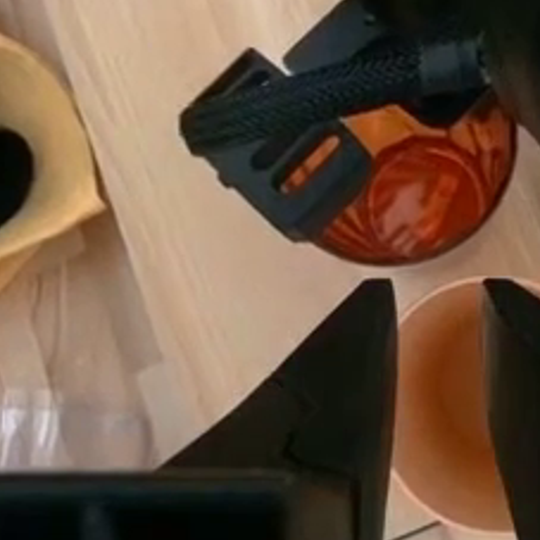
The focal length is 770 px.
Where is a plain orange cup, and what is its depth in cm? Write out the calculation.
Position in the image: (446, 476)
Edges: (429, 296), (456, 525)
Span in pixels = √((456 - 429)² + (525 - 296)²) = 231 px
Physical span ≈ 6.8 cm
Distance = focal length × physical span / span in pixels = 770 × 6.8 / 231 = 22.7 cm
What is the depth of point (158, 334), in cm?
39.0
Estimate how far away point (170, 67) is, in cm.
41.9
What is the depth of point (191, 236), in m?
0.397
